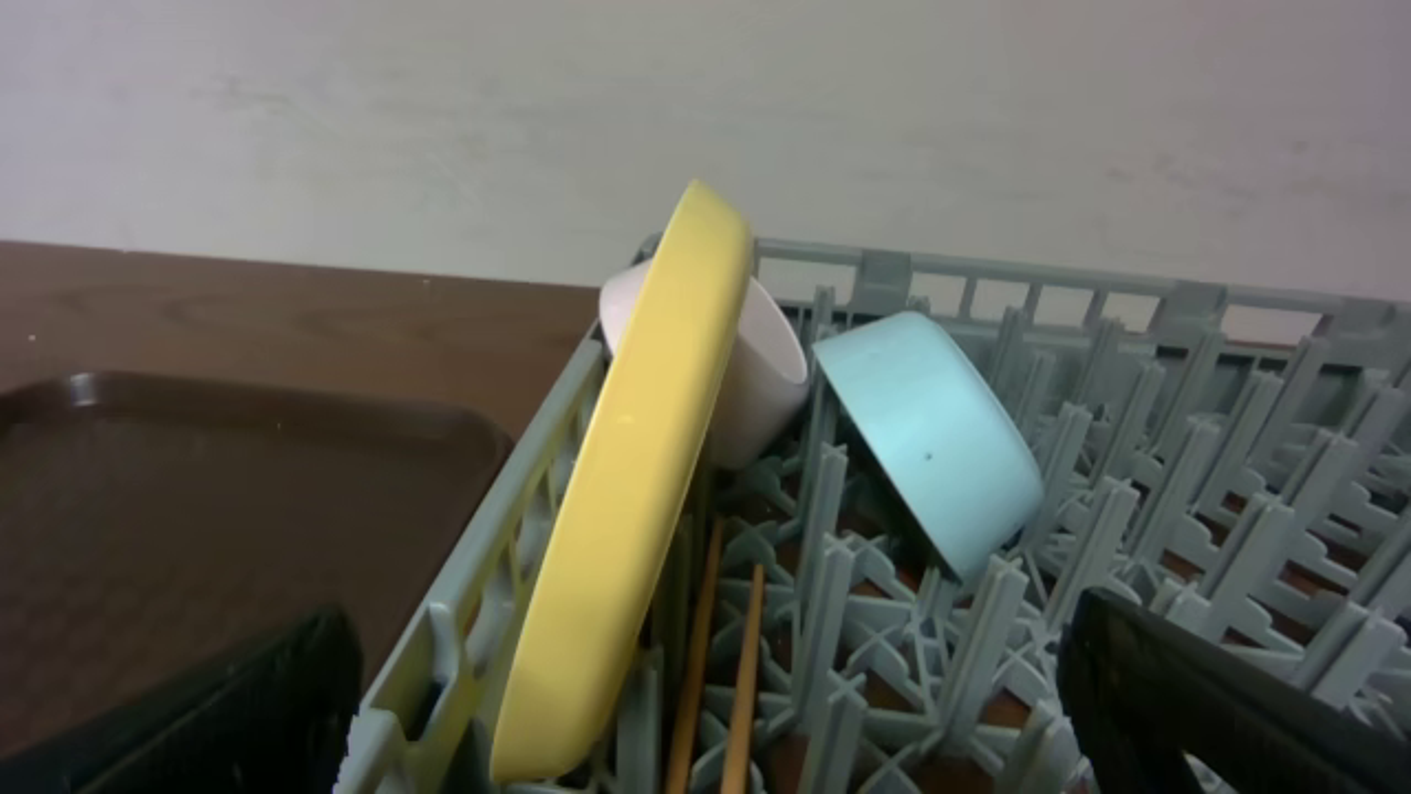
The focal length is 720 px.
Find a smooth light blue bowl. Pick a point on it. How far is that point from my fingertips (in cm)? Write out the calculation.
Where the fingertips would meet: pixel (697, 656), depth ≈ 9.5 cm
Smooth light blue bowl: pixel (918, 400), depth ≈ 26.6 cm
Forward = object depth - fingertip depth = 26.6 - 9.5 = 17.1 cm
Right of the fingertips ≈ 8.2 cm
Down from the fingertips ≈ -3.2 cm
Distance = √(forward² + right² + down²) = √(17.1² + 8.2² + (-3.2)²) = 19.2 cm
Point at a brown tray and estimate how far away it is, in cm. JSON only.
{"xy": [217, 506], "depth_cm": 35.7}
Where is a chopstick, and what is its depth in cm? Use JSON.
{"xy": [741, 715], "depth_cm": 24.3}
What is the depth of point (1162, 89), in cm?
51.2
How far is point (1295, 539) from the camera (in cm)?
35.0
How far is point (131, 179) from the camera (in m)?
0.60
